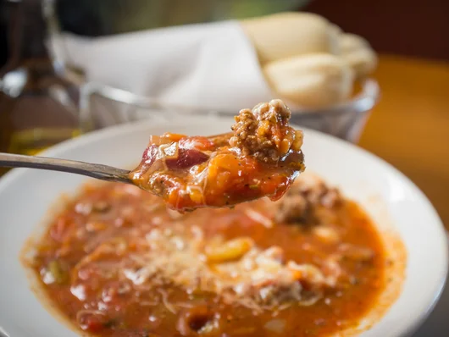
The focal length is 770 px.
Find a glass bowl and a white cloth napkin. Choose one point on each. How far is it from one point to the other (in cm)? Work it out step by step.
Glass bowl: at (143, 107), depth: about 50.2 cm
White cloth napkin: at (174, 63), depth: about 52.3 cm
Offset across the image: about 3.6 cm
Depth offset = 52.3 - 50.2 = 2.1 cm
Distance = sqrt(offset across the image^2 + depth offset^2) = sqrt(3.6^2 + 2.1^2) = 4.2 cm
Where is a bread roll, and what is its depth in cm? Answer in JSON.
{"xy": [291, 35], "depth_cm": 52.5}
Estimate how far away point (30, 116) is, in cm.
49.7
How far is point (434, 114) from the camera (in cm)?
64.8
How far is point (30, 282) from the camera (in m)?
0.382
